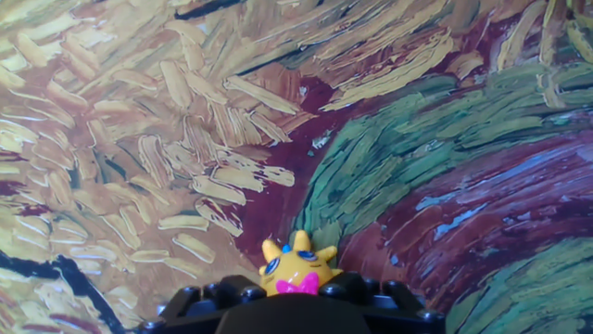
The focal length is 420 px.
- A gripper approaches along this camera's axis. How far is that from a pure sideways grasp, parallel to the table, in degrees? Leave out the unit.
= 85
